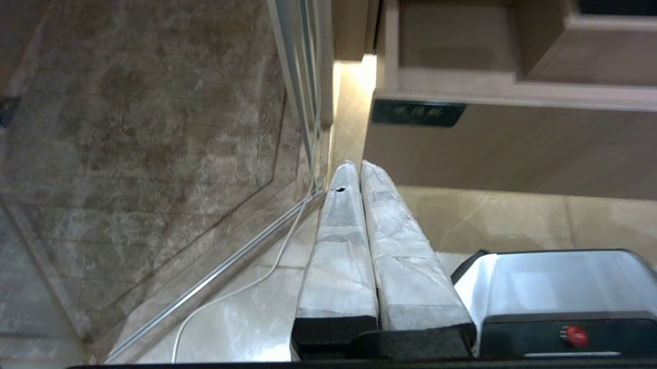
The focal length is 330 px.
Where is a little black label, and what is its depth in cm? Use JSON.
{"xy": [418, 113], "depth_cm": 33.5}
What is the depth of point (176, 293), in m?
0.599
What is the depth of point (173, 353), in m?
0.576
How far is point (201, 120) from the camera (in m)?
0.743
